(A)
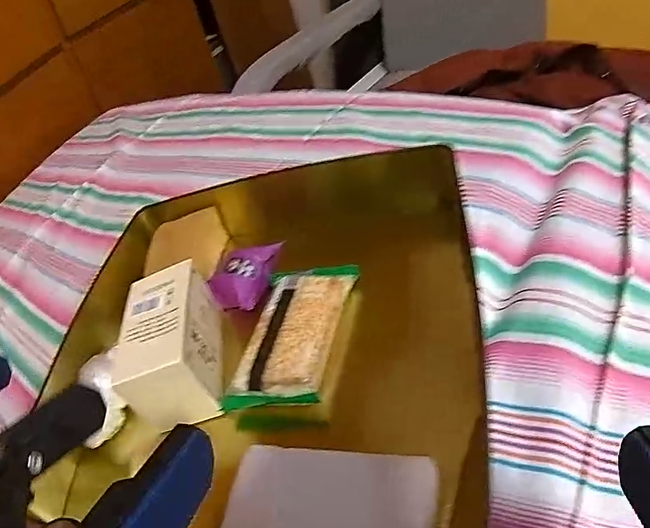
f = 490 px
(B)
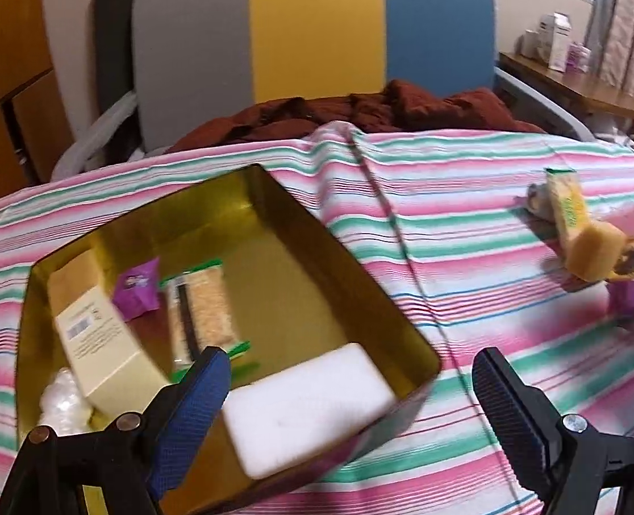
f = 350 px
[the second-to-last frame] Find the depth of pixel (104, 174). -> 64.1cm
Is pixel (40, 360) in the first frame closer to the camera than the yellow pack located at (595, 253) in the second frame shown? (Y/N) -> N
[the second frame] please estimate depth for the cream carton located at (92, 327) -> 21.2cm
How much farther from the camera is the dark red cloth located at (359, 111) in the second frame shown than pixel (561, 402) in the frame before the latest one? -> 59.1cm
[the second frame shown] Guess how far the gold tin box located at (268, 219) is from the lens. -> 36.3cm
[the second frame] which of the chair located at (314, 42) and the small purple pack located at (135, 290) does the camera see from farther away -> the chair
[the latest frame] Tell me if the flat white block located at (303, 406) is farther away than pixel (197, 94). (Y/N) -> N
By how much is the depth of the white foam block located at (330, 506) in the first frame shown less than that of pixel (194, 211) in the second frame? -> 15.0cm
